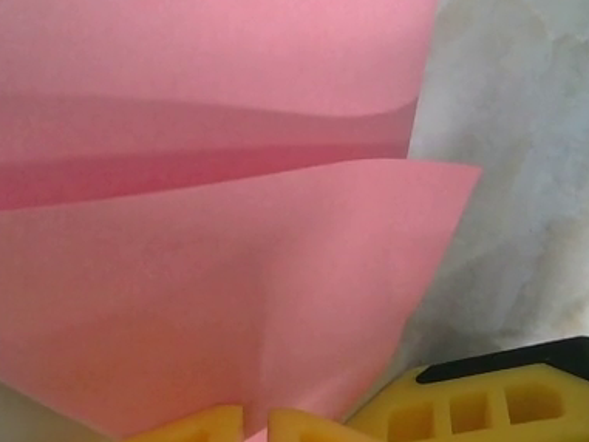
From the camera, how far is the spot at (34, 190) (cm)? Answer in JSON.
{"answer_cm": 6.7}

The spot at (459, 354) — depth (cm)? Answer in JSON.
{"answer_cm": 15.5}

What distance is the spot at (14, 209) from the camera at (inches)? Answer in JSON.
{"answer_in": 2.6}

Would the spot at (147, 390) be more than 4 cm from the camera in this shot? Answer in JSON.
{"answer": true}

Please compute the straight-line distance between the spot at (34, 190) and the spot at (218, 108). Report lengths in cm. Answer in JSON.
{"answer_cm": 2.6}

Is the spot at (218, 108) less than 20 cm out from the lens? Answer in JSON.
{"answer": true}

